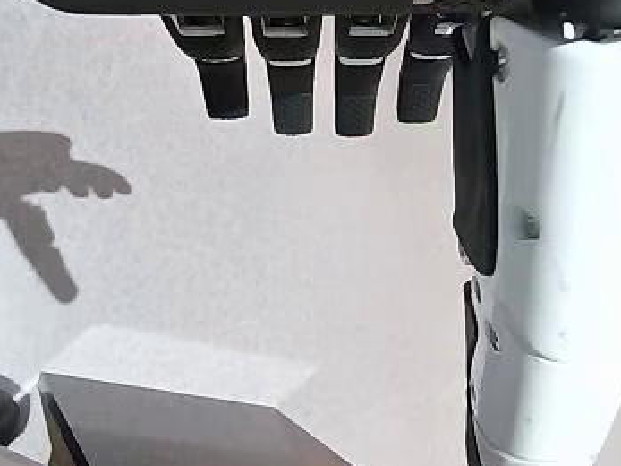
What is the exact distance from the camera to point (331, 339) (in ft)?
1.936

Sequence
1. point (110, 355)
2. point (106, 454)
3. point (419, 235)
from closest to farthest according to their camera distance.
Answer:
point (106, 454), point (110, 355), point (419, 235)

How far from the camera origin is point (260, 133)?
0.563 m

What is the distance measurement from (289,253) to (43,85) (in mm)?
261

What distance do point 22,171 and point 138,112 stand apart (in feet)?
0.340

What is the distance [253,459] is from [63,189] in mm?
254

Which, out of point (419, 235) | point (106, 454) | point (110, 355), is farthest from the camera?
point (419, 235)

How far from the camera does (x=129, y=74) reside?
1.632 ft

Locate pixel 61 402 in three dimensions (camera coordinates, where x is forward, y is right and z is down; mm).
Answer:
(420, -171, 114)

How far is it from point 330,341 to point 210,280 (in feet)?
0.463

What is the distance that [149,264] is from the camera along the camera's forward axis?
49.9 cm

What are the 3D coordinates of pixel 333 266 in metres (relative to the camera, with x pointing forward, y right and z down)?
(0.599, 0.024, 0.033)

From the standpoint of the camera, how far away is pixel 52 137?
469mm

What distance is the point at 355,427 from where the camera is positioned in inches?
23.52

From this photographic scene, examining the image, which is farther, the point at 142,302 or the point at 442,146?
the point at 442,146

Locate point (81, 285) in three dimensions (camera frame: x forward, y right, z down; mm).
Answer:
(473, -181, 40)

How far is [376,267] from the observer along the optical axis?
24.77 inches

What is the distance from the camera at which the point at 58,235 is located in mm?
466

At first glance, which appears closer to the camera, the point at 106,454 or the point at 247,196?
the point at 106,454

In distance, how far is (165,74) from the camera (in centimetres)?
51.3

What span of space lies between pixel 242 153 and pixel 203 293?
5.29 inches

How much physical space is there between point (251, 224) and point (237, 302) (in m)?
0.072
